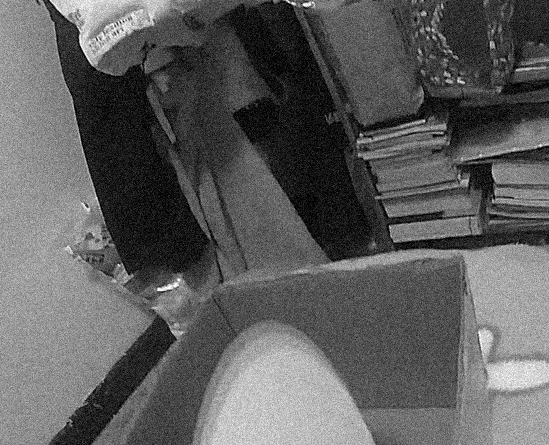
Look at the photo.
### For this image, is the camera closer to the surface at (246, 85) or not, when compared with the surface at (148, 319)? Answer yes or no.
Yes.

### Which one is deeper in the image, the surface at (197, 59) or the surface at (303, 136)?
The surface at (303, 136).

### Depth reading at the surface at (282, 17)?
1054 mm.

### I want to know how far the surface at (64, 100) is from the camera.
1111 mm.

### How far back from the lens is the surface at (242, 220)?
1076 mm.

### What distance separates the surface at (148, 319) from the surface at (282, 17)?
826 mm.

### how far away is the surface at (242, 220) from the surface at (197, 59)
358 mm.

